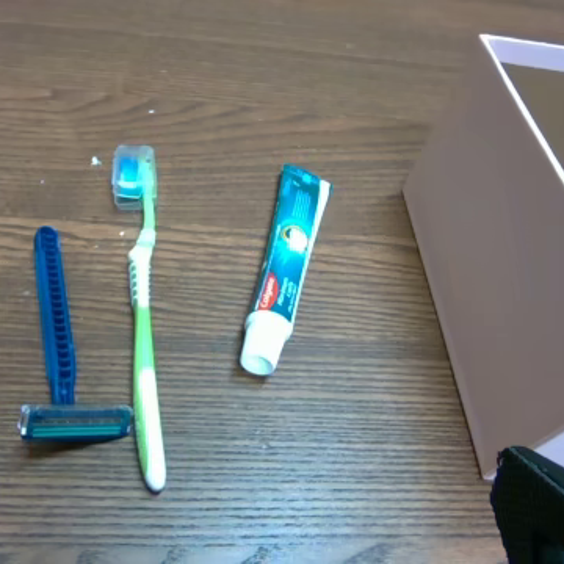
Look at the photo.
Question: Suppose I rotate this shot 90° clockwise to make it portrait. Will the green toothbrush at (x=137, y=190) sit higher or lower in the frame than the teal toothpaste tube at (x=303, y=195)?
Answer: Higher.

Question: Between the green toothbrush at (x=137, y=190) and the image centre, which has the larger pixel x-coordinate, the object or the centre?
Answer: The centre.

